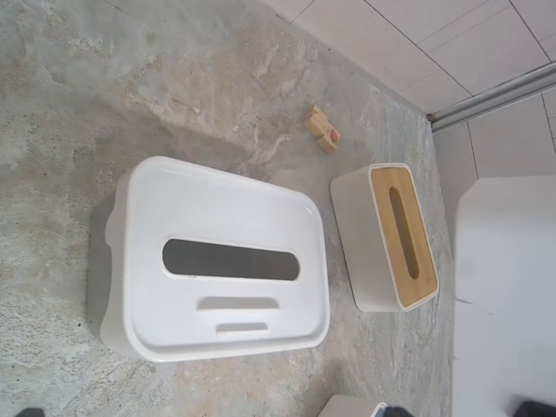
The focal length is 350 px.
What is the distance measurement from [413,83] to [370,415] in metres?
0.578

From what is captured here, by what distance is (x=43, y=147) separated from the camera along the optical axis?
24.9cm

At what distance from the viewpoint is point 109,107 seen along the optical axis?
0.296 metres

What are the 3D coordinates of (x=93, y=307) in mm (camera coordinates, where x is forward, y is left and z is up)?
(232, 132, -67)

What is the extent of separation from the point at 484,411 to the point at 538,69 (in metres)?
0.684

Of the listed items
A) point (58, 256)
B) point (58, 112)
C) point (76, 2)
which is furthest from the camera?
point (76, 2)

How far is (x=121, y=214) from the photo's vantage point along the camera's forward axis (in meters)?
0.205

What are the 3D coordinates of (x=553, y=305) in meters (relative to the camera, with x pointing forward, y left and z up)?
(0.235, -0.156, -0.053)

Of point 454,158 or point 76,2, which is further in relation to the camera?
point 454,158

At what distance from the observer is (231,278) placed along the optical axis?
25.2 cm

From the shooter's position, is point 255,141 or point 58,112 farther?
point 255,141

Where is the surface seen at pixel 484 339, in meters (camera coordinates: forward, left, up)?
(0.253, -0.130, -0.079)

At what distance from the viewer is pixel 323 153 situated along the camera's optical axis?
0.518 metres

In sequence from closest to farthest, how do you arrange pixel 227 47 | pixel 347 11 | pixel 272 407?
pixel 272 407 < pixel 227 47 < pixel 347 11

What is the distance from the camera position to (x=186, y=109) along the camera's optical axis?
35.8cm

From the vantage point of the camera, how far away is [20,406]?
0.673 feet

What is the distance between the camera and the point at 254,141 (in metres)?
0.421

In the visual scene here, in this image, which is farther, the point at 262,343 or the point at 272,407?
the point at 272,407

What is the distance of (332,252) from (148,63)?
12.28 inches

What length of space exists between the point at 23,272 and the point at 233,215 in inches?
6.10

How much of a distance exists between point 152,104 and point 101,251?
155mm

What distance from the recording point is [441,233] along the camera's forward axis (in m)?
0.749

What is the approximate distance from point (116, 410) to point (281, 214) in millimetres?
193
